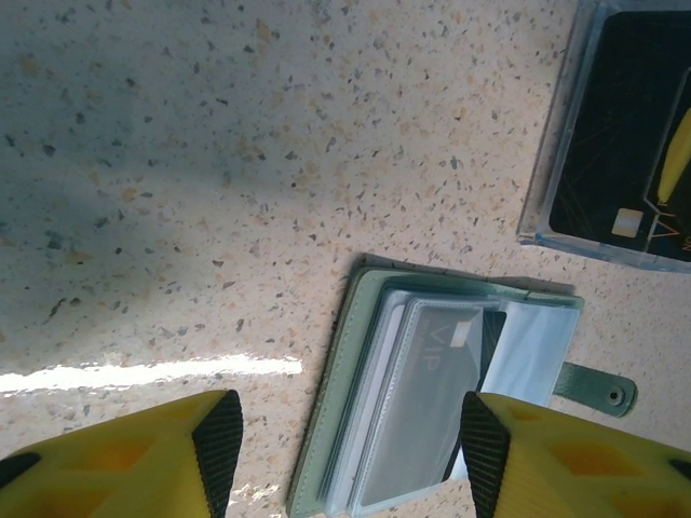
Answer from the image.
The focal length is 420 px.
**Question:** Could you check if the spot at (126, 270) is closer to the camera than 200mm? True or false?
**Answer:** True

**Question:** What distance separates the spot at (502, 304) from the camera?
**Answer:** Estimated at 183mm.

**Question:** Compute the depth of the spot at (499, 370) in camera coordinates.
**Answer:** Depth: 196mm.

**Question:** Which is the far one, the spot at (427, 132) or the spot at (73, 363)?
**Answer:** It's the spot at (427, 132).

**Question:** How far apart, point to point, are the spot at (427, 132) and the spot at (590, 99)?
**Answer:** 86mm

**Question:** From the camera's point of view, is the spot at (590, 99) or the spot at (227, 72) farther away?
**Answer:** The spot at (590, 99), by depth.

